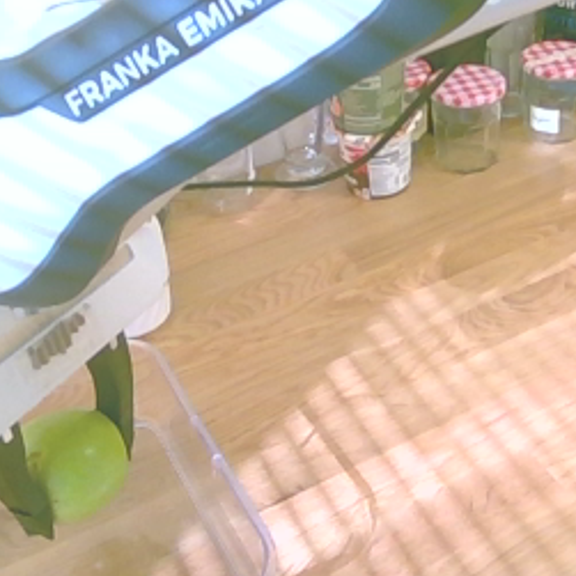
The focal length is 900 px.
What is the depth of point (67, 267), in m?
0.321
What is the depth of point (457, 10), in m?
0.269
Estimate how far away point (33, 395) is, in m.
0.493
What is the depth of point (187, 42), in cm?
27.6
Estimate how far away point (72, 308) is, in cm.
50.9
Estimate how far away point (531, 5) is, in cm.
29.7
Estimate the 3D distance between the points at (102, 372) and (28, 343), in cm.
8.5
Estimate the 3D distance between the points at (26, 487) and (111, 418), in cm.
8.0
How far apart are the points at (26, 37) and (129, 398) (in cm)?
30.1
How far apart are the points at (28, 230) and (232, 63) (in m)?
0.096
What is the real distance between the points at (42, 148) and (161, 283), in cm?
29.1
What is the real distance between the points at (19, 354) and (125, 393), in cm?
11.0
